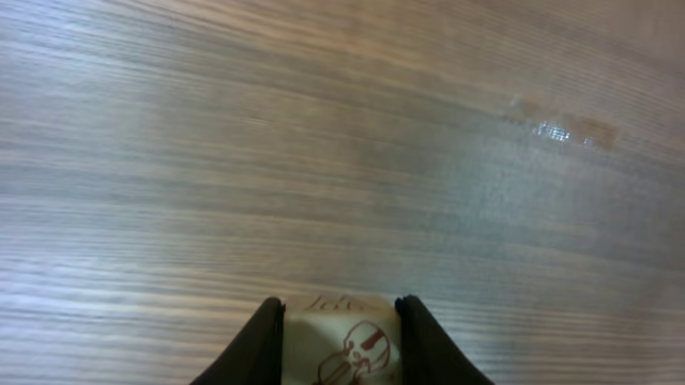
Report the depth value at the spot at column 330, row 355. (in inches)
3.3 inches
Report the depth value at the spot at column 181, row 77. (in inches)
6.4 inches
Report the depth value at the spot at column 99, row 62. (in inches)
6.0 inches
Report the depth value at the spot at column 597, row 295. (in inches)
10.7 inches
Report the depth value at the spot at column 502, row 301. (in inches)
9.8 inches
